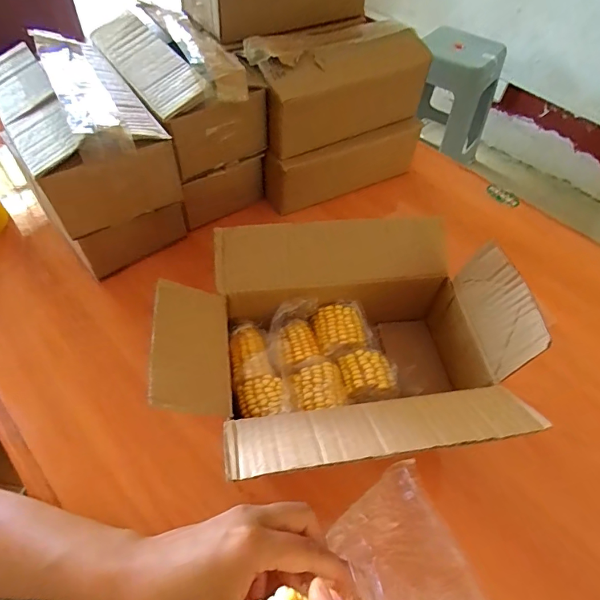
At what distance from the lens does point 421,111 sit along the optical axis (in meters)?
1.868

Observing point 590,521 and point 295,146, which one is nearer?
point 590,521

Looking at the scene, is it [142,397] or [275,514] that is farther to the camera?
[142,397]

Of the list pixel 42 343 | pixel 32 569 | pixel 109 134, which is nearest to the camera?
pixel 32 569

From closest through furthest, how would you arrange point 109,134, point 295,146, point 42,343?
1. point 109,134
2. point 42,343
3. point 295,146

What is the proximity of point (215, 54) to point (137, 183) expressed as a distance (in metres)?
0.165

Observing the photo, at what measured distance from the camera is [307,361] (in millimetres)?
353

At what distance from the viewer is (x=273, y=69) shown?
0.417 meters

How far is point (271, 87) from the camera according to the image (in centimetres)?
42.1

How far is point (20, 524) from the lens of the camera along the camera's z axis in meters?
0.277

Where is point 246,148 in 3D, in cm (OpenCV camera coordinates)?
(-5.9, -16.6, 45.7)

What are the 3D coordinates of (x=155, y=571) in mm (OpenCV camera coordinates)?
(-86, 161, 248)

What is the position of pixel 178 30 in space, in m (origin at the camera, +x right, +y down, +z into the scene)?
(-0.131, -0.291, 0.450)

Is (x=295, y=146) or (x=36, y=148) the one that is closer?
(x=36, y=148)

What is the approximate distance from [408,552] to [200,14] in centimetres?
57.2

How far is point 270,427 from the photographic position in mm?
281

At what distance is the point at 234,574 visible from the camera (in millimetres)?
243

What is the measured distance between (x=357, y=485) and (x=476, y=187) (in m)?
0.431

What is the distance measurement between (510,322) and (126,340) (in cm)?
33.9

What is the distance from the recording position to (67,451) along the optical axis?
13.73 inches

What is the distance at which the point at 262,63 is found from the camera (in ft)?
1.370

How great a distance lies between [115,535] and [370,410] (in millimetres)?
188

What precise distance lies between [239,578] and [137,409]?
0.177 meters
